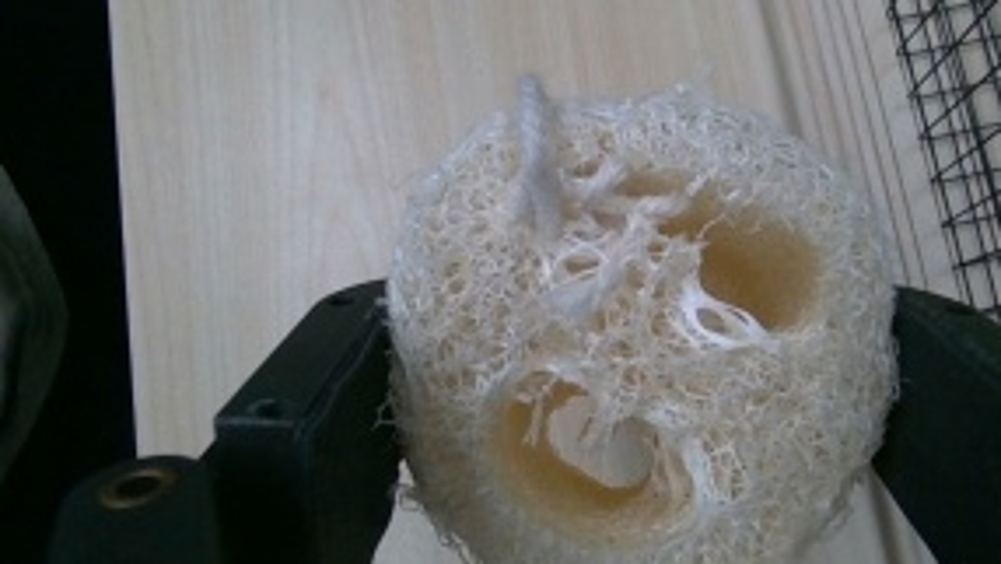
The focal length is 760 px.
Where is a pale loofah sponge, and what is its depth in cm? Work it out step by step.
Pixel: (642, 292)
Edges: (397, 343), (890, 366)
Span in pixels = √((890 - 397)² + (366 - 343)²) = 494 px
Physical span ≈ 5.1 cm
Distance from the camera = focal length × physical span / span in pixels = 760 × 5.1 / 494 = 7.8 cm
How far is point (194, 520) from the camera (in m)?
0.059
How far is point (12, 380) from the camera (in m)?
0.318
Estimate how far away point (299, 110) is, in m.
0.241
